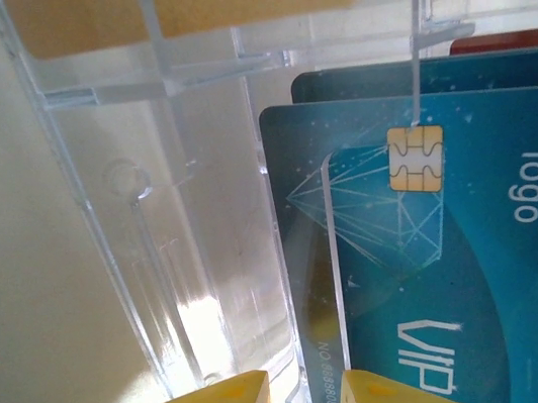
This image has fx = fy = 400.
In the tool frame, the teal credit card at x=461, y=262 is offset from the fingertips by 3 centimeters to the right, 4 centimeters up and 1 centimeter back.
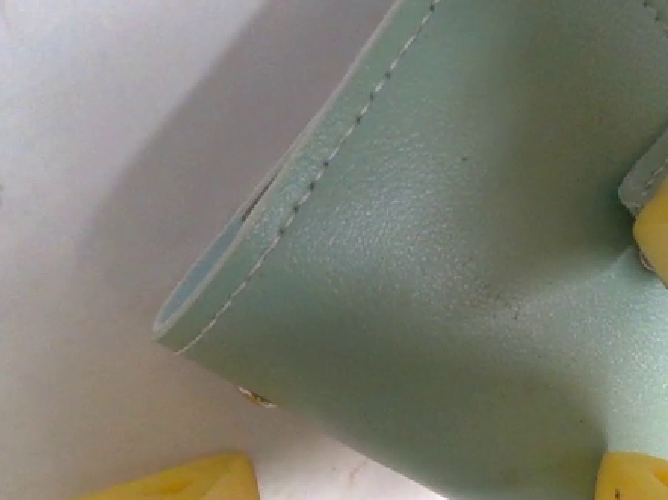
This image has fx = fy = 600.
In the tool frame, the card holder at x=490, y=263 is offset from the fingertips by 1 centimeter to the right, 4 centimeters up and 0 centimeters forward.
